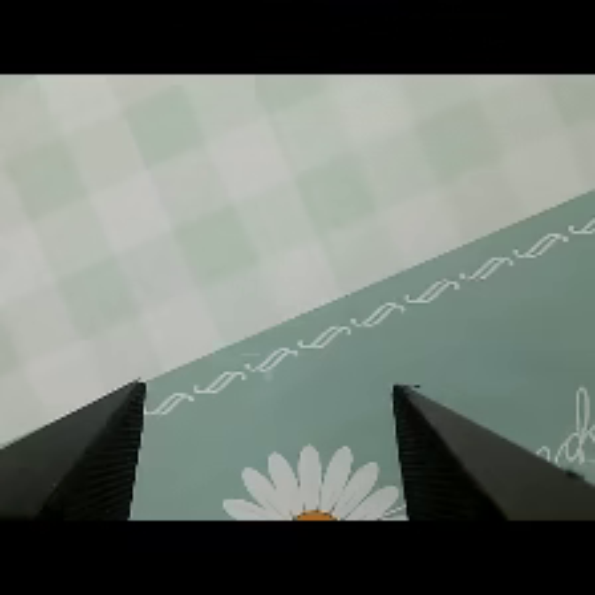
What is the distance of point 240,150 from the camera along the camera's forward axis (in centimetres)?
37.7

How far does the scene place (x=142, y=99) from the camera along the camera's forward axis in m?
0.377

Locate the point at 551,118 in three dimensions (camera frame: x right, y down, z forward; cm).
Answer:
(16.0, -11.1, 37.2)

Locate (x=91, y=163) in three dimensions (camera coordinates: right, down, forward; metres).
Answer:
(-0.110, -0.086, 0.380)

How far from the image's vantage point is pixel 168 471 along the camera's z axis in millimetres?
390

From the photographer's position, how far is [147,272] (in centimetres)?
38.3

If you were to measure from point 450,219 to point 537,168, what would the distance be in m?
0.059

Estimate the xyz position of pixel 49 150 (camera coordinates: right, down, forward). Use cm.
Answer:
(-13.6, -9.4, 38.0)

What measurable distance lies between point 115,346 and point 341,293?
140 millimetres

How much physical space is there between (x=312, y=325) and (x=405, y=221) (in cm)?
8.2

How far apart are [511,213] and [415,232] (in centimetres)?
5.7

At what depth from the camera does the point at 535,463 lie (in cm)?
8.9

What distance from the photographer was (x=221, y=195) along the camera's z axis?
37.9cm

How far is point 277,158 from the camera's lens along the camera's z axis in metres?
0.377

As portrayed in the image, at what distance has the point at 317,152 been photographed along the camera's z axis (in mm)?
376

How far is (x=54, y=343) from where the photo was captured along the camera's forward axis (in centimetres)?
38.6

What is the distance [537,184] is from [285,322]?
0.169 metres

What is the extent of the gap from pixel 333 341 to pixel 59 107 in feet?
0.702
